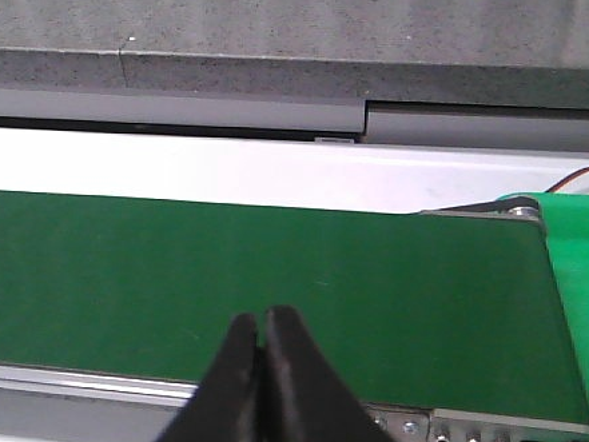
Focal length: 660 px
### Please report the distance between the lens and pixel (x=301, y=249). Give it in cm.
42.9 cm

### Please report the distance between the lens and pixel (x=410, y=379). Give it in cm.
35.2 cm

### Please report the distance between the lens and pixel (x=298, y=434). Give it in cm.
7.7 cm

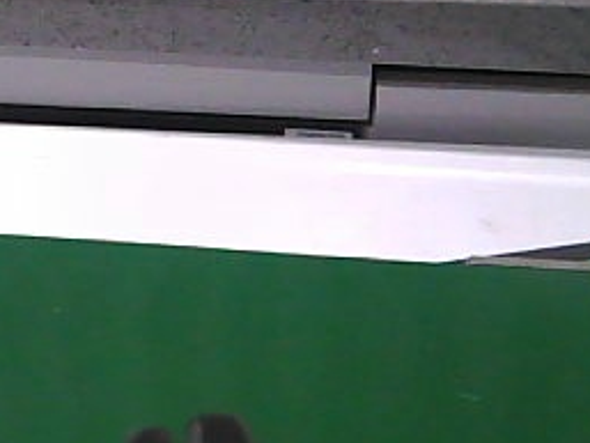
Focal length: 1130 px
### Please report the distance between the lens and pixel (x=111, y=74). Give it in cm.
63.7 cm

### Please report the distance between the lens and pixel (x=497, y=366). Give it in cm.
40.9 cm

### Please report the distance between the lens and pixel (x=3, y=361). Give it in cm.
40.5 cm

